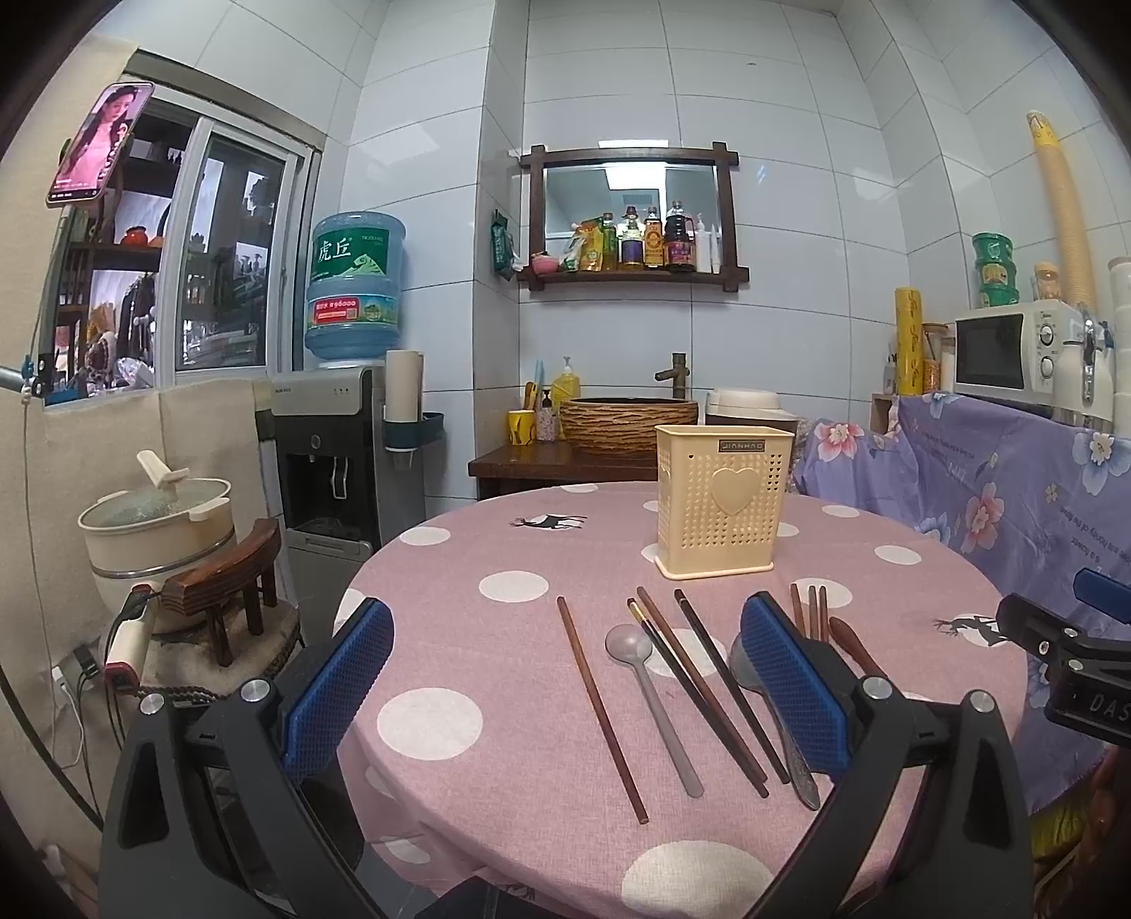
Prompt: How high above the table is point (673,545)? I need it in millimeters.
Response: ~38 mm

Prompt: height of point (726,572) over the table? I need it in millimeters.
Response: ~0 mm

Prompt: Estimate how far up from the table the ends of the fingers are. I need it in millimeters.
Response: ~143 mm

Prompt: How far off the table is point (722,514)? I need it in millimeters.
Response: ~70 mm

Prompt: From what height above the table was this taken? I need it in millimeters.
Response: ~205 mm

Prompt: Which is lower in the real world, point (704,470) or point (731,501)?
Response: point (731,501)

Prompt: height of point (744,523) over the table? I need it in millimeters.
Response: ~59 mm

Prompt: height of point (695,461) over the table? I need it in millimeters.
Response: ~127 mm

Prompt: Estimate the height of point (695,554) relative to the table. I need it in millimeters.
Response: ~27 mm

